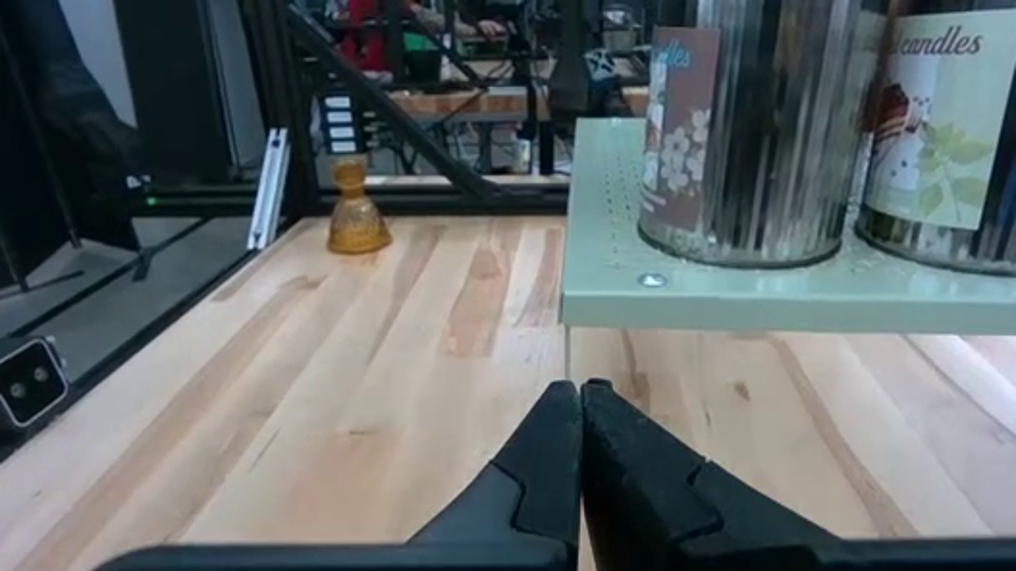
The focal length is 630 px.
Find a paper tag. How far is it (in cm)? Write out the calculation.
Location: (951, 60)
Edges: (917, 221), (962, 12)
Size in pixels = √((962 − 917)² + (221 − 12)²) = 214 px
Actual size ≈ 6.4 cm
Depth = focal length × actual size / size in pixels = 630 × 6.4 / 214 = 18.8 cm
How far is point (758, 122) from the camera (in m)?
0.19
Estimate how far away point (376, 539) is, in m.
0.31
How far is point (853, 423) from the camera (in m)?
0.38
